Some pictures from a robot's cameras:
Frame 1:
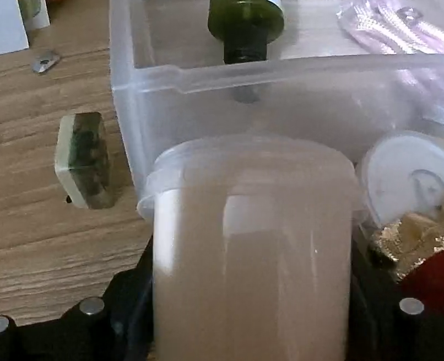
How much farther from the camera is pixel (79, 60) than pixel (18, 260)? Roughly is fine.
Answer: 57 millimetres
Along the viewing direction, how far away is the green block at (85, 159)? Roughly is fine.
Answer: 114 millimetres
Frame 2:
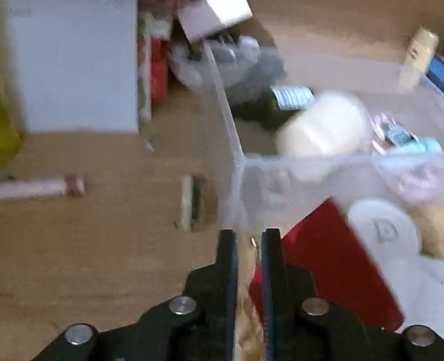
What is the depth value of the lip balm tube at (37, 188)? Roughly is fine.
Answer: 237 millimetres
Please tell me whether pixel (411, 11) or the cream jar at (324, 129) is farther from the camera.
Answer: pixel (411, 11)
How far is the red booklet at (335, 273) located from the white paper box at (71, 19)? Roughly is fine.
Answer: 256 millimetres
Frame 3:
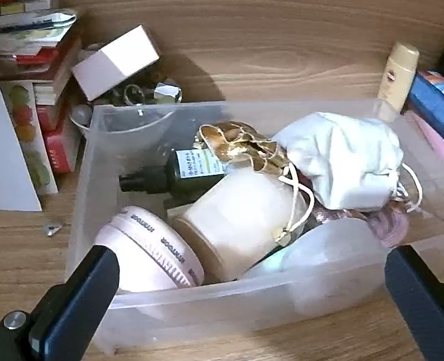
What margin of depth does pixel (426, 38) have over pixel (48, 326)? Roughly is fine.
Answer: 295 millimetres
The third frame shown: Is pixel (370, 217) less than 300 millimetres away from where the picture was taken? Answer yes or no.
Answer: yes
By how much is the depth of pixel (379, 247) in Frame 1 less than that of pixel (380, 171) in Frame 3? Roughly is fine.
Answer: 98 millimetres
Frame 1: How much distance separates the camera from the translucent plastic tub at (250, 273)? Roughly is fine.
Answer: 67 millimetres
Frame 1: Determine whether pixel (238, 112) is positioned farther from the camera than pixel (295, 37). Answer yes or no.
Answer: no
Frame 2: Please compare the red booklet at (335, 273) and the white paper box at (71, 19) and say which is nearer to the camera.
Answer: the red booklet
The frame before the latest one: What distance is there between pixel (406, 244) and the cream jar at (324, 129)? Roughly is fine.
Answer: 108 millimetres
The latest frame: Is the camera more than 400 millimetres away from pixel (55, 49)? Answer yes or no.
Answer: no
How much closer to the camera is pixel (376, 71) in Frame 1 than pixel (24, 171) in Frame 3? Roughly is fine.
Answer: 148 millimetres
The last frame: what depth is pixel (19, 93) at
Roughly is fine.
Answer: 219 millimetres
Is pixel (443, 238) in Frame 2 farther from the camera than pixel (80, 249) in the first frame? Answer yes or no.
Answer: yes
